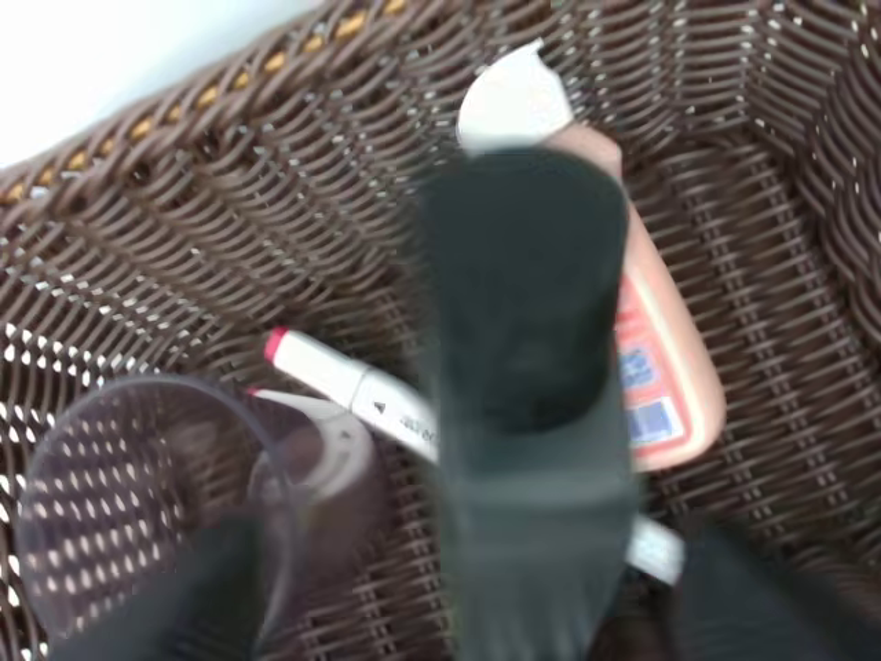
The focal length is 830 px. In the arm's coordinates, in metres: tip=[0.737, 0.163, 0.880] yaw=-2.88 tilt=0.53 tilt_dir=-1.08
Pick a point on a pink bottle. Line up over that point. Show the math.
Pink bottle: at (661, 358)
Going straight down, the gripper lands at: (495, 506)
Offset right in the image ≈ 0.040 m
Offset up in the image ≈ 0.034 m
Image right, in the arm's axes = (cos(yaw), sin(yaw)) = (cos(-2.88), sin(-2.88)) = (-0.966, -0.259)
Image up, in the arm's axes = (-sin(yaw), cos(yaw)) = (0.259, -0.966)
Move = offset right × image right + offset up × image up = 0.040 × (-0.966, -0.259) + 0.034 × (0.259, -0.966) = (-0.030, -0.043) m
New position = tip + move = (0.737, 0.163) + (-0.030, -0.043) = (0.707, 0.120) m
Distance to move = √((-0.030)² + (-0.043)²) = 0.052 m
Lined up already (within 0.02 m)? 0.052 ≥ 0.02, so no
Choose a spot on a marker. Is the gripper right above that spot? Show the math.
Marker: at (351, 387)
Going straight down, the gripper lands at: (495, 506)
Offset right in the image ≈ -0.054 m
Offset up in the image ≈ 0.029 m
Image right, in the arm's axes = (cos(yaw), sin(yaw)) = (cos(-2.88), sin(-2.88)) = (-0.966, -0.259)
Image up, in the arm's axes = (-sin(yaw), cos(yaw)) = (0.259, -0.966)
Move = offset right × image right + offset up × image up = -0.054 × (-0.966, -0.259) + 0.029 × (0.259, -0.966) = (0.060, -0.014) m
New position = tip + move = (0.737, 0.163) + (0.060, -0.014) = (0.797, 0.149) m
Distance to move = √(0.060² + (-0.014)²) = 0.062 m
Lined up (within 0.02 m)? 0.062 ≥ 0.02, so no
